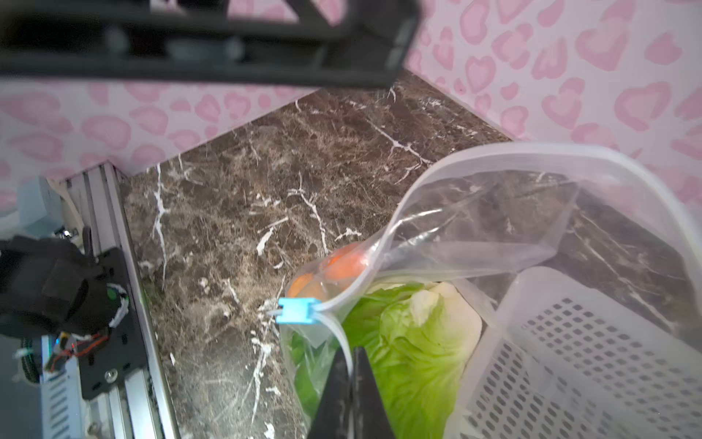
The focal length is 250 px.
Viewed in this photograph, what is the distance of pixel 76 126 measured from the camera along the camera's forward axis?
44.8 centimetres

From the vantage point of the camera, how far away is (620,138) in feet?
1.327

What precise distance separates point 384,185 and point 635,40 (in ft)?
1.302

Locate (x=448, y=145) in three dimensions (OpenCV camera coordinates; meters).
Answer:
(0.205, -0.144, 0.510)

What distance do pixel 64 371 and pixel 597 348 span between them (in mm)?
645

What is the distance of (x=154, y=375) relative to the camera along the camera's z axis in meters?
0.318

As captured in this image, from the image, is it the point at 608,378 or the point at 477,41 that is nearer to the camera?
the point at 608,378

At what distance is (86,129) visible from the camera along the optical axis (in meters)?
0.460

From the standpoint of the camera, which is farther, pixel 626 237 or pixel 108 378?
pixel 626 237

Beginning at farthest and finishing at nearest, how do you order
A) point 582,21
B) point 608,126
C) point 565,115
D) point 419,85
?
point 419,85, point 565,115, point 608,126, point 582,21

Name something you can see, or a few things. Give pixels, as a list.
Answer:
- cabbage (414, 342)

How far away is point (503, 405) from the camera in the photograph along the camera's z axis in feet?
0.944

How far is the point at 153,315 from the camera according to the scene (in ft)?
1.168

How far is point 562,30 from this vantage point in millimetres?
402

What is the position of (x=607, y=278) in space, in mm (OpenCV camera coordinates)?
(382, 81, 364)

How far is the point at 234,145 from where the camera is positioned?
52.6 centimetres

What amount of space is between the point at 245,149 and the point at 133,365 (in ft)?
1.241

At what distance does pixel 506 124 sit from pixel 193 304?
2.227 feet
